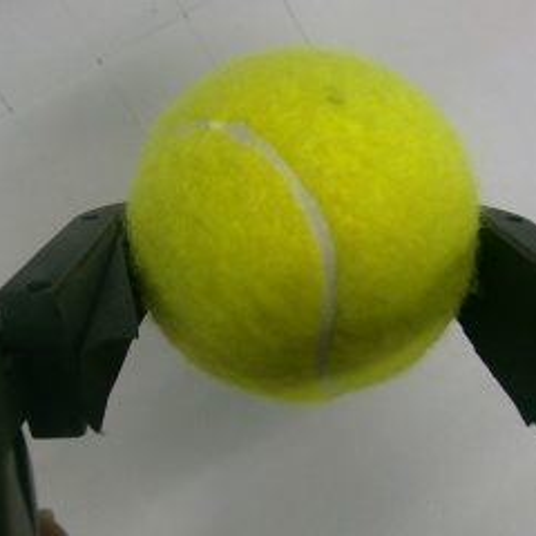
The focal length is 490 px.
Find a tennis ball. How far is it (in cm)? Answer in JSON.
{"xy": [302, 206], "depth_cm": 7.5}
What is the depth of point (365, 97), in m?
0.08
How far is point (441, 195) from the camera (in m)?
0.08
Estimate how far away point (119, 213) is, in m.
0.10
